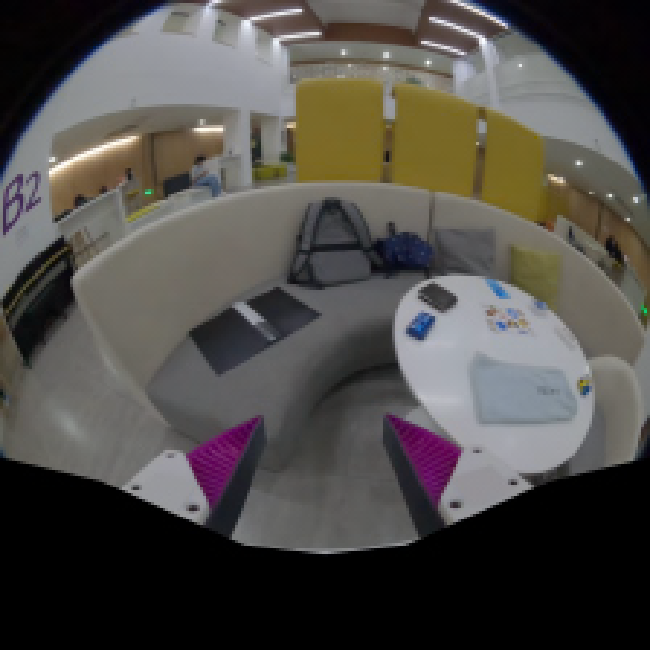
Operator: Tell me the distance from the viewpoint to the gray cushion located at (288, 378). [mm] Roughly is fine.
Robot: 839 millimetres
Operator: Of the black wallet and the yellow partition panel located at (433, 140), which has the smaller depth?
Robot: The black wallet
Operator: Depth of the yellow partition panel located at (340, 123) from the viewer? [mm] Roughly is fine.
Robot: 1186 millimetres
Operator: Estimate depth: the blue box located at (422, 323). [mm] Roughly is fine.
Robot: 659 millimetres
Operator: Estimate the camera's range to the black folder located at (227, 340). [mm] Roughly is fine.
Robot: 944 millimetres
